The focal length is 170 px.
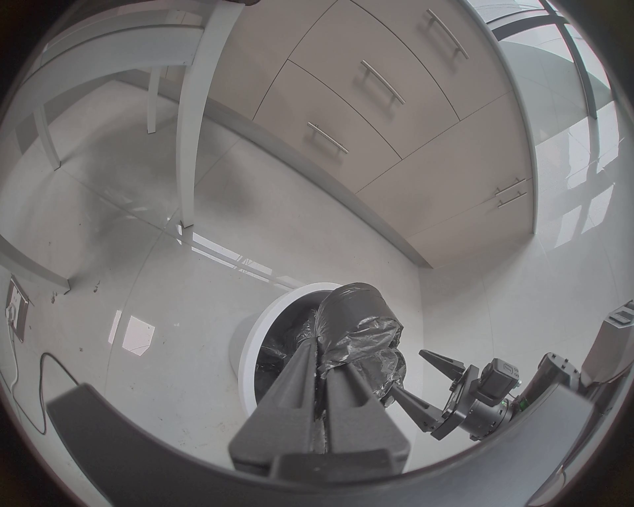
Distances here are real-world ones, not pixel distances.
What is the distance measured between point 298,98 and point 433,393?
4.623 feet

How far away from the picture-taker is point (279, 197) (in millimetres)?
557

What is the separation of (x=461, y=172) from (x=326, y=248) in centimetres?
55.9

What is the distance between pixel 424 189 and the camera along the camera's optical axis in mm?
549

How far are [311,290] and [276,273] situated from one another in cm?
26.5

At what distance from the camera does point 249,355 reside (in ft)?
0.466

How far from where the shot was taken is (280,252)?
490mm

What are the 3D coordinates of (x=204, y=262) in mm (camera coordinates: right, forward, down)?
(-259, 353, 19)

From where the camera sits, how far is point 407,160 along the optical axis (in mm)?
475

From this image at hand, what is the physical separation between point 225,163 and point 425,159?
2.126 ft

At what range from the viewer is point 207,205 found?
399 mm

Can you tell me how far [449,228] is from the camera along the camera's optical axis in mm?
675

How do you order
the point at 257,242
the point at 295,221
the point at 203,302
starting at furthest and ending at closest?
1. the point at 295,221
2. the point at 257,242
3. the point at 203,302

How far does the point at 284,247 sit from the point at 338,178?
329 mm

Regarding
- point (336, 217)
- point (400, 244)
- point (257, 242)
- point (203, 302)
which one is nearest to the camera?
point (203, 302)

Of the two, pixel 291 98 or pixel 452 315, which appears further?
pixel 452 315

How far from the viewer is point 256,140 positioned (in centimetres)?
56.2

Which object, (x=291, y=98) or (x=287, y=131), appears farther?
(x=287, y=131)

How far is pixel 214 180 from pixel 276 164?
0.856ft

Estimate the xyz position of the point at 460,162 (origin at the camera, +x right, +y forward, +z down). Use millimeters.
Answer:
(477, 416, -303)

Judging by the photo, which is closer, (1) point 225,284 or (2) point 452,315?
(1) point 225,284

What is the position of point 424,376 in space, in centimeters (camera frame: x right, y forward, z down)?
(61.7, 74.4, 70.0)

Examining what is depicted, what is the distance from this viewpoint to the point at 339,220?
715 millimetres
